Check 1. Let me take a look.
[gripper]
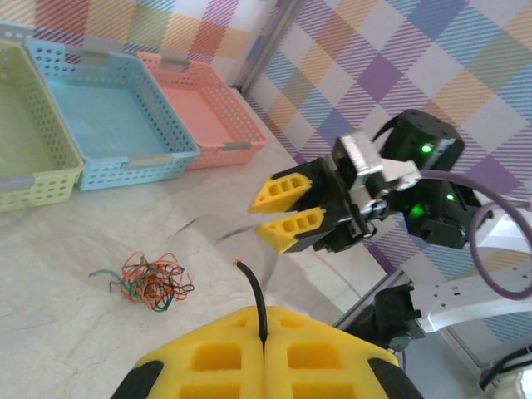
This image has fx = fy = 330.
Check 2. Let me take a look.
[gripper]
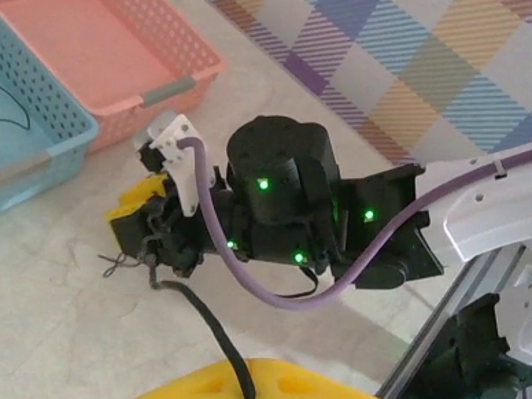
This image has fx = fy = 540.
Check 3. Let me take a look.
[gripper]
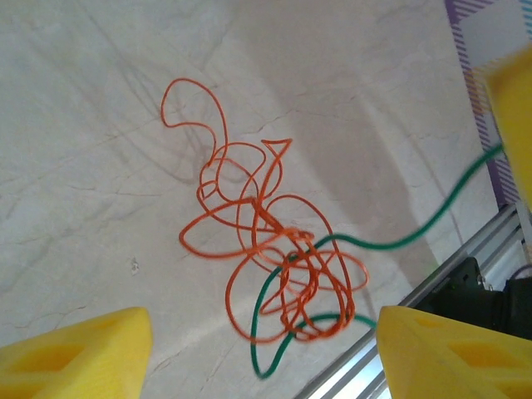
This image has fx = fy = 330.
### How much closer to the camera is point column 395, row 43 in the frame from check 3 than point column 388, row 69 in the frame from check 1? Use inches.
14.1 in

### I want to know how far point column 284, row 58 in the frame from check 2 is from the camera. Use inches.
Approximately 36.8 in

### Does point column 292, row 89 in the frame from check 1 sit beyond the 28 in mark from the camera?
Yes

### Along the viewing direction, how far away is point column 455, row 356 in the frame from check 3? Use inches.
Approximately 2.5 in

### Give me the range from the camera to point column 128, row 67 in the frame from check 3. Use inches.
Approximately 9.3 in

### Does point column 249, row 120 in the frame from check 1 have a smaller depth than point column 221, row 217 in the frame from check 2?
No

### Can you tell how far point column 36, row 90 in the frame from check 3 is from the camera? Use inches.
Approximately 8.0 in

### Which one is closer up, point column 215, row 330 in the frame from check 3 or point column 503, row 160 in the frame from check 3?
Point column 215, row 330 in the frame from check 3

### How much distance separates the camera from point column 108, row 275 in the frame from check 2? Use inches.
Approximately 21.4 in

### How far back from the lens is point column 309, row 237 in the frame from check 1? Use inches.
Approximately 11.6 in

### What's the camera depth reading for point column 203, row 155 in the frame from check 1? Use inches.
Approximately 25.6 in

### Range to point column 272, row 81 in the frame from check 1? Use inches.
Approximately 40.5 in

